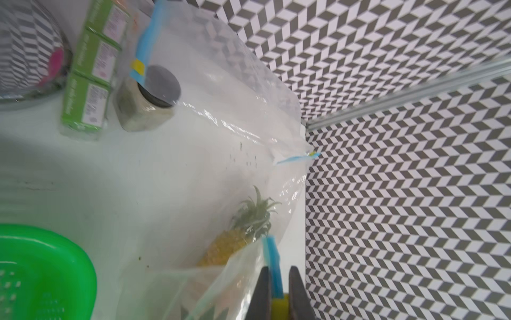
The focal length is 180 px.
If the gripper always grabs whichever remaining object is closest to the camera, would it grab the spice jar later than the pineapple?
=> no
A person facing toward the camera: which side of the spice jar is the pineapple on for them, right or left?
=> left
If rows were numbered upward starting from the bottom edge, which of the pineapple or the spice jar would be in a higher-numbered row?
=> the spice jar
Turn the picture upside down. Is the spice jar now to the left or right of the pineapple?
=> right
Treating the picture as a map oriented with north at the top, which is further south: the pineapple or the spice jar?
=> the pineapple
